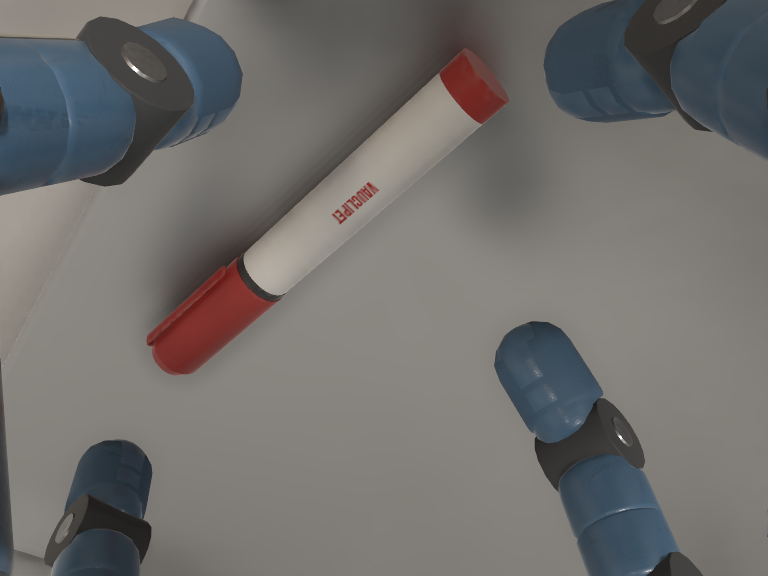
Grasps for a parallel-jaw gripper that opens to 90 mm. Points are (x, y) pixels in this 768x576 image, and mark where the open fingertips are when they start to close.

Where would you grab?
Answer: [[255, 183], [354, 263]]

